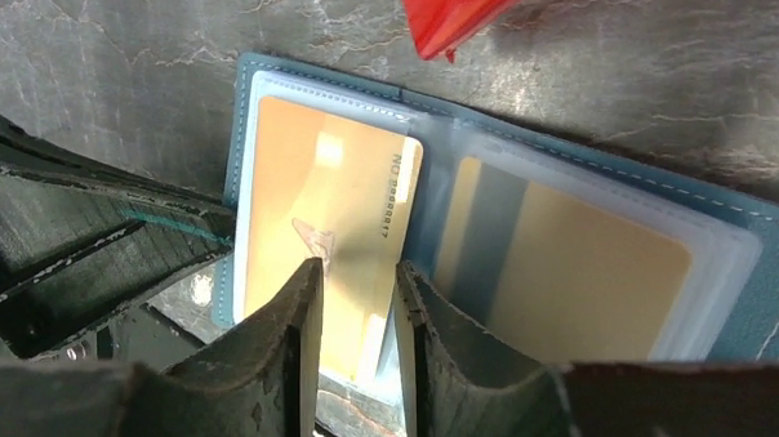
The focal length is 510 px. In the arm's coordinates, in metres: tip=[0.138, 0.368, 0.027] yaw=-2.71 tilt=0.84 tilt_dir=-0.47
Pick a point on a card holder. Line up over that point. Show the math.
Card holder: pixel (708, 232)
Where the gripper would land: (366, 266)
Error right in the image ≈ 0.084 m
Error up in the image ≈ 0.022 m
Image right, in the arm's axes = (cos(yaw), sin(yaw)) = (cos(-2.71), sin(-2.71)) = (-0.908, -0.418)
Image up, in the arm's axes = (-sin(yaw), cos(yaw)) = (0.418, -0.908)
Move = error right · image right + error up · image up = 0.084 · (-0.908, -0.418) + 0.022 · (0.418, -0.908) = (-0.067, -0.055) m
Target = tip + move = (0.138, 0.368) + (-0.067, -0.055) = (0.071, 0.313) m
Length of the move = √((-0.067)² + (-0.055)²) = 0.087 m
Lined up before the move (within 0.02 m)? 0.087 ≥ 0.02, so no
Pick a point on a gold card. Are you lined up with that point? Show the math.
Gold card: pixel (335, 178)
Where the gripper would land: (366, 266)
Error right in the image ≈ -0.010 m
Error up in the image ≈ 0.027 m
Image right, in the arm's axes = (cos(yaw), sin(yaw)) = (cos(-2.71), sin(-2.71)) = (-0.908, -0.418)
Image up, in the arm's axes = (-sin(yaw), cos(yaw)) = (0.418, -0.908)
Move = error right · image right + error up · image up = -0.010 · (-0.908, -0.418) + 0.027 · (0.418, -0.908) = (0.020, -0.020) m
Target = tip + move = (0.138, 0.368) + (0.020, -0.020) = (0.158, 0.348) m
Length of the move = √(0.020² + (-0.020)²) = 0.028 m
Lined up (within 0.02 m)? 0.028 ≥ 0.02, so no
